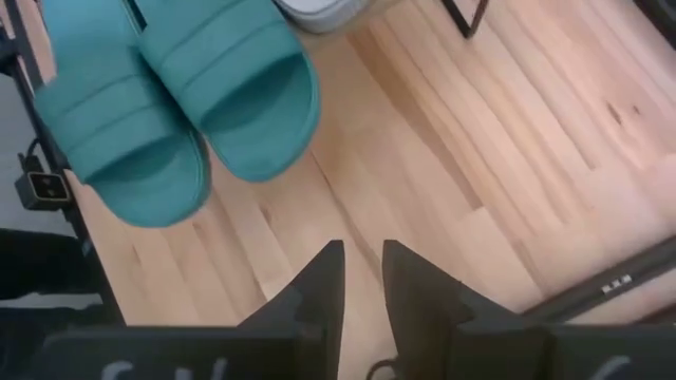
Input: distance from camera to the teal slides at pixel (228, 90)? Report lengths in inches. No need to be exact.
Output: 9 inches.
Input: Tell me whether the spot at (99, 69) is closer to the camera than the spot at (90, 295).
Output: Yes.
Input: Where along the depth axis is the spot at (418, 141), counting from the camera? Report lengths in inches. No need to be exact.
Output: 16 inches.
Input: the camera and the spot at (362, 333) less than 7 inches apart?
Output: No.
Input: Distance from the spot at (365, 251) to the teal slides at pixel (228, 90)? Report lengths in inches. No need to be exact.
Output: 10 inches.
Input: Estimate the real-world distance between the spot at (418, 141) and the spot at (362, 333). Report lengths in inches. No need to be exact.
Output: 9 inches.
